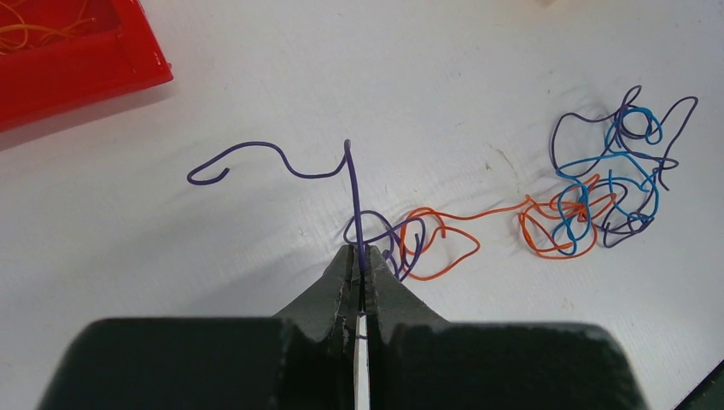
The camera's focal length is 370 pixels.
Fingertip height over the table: 3.1 inches.
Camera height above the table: 8.9 inches.
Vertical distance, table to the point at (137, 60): 1.4 inches.
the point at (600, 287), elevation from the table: 0.0 inches.
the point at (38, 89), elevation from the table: 1.4 inches.
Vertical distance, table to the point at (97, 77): 1.3 inches.
